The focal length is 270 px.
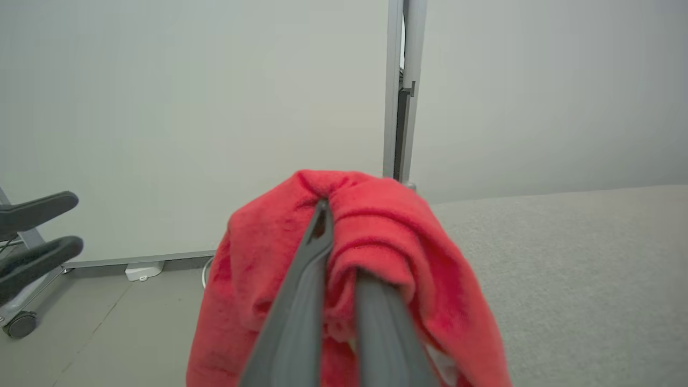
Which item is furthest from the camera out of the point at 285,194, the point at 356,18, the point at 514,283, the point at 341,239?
the point at 356,18

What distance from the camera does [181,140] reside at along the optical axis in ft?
1.938

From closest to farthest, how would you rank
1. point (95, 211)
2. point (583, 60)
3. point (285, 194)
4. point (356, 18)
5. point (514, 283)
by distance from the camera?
1. point (285, 194)
2. point (514, 283)
3. point (356, 18)
4. point (583, 60)
5. point (95, 211)

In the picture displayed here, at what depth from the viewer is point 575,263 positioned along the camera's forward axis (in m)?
0.265

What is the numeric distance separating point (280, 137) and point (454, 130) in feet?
1.384

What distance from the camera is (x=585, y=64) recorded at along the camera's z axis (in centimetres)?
58.4

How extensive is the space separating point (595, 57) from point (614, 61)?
5.8cm

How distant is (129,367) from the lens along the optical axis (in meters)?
0.536

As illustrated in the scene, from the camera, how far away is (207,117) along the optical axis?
57.4cm

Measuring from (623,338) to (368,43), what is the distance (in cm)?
57.1

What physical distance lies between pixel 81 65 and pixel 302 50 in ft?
1.457

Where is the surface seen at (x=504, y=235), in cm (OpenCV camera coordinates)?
(20.1, 5.3, 32.1)

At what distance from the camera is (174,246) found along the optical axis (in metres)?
0.727

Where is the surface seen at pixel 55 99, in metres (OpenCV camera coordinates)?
(-0.605, -0.196, 0.521)

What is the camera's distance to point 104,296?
70.4 cm

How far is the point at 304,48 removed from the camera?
530mm

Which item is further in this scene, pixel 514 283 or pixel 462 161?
pixel 462 161

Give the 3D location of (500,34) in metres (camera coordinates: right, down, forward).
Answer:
(0.339, -0.338, 0.544)

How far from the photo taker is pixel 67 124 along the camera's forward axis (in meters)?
0.548

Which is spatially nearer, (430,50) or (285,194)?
(285,194)

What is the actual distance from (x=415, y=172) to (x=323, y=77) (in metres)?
0.333

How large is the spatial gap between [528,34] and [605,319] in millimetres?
591

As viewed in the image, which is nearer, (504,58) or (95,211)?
(504,58)
